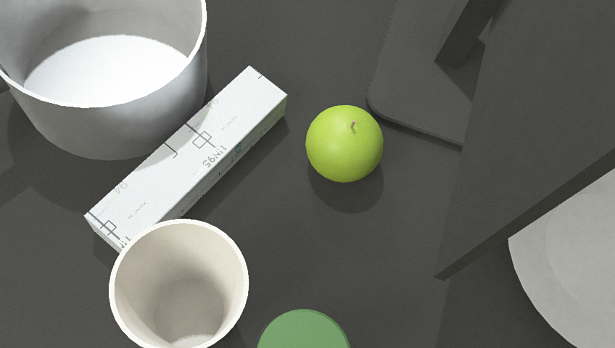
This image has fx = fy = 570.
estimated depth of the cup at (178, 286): 45.4 cm
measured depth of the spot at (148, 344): 34.1 cm
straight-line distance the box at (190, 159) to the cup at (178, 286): 10.2 cm
